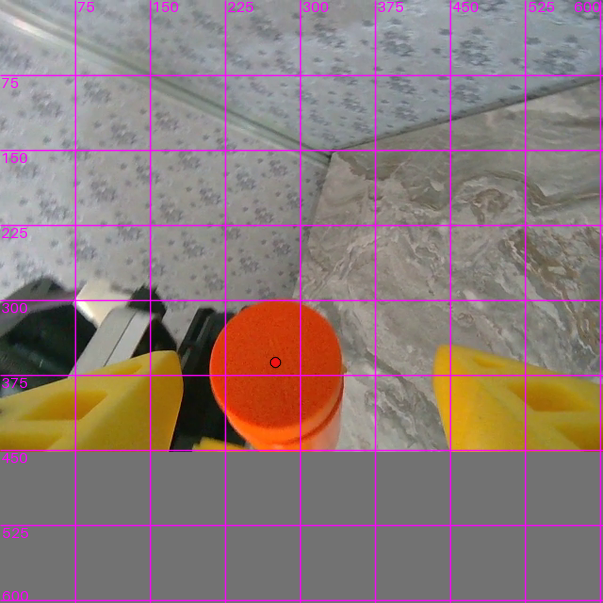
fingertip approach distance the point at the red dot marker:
0.036 m.
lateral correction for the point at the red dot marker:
Left.
